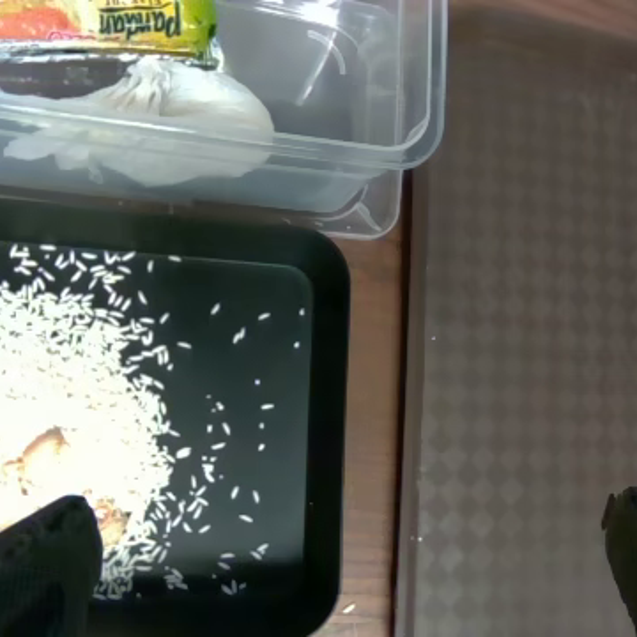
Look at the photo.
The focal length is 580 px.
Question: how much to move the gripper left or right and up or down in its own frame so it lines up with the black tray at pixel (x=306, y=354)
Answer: Left by 2.1cm and down by 7.9cm

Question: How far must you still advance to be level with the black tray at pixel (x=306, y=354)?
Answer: 19.5cm

